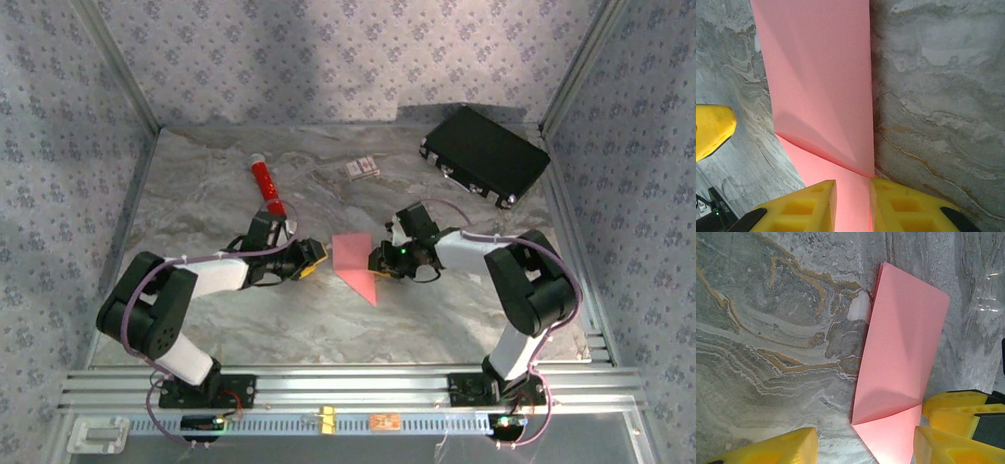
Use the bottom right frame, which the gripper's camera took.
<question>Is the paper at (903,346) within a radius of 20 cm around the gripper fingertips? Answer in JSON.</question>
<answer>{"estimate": true}</answer>
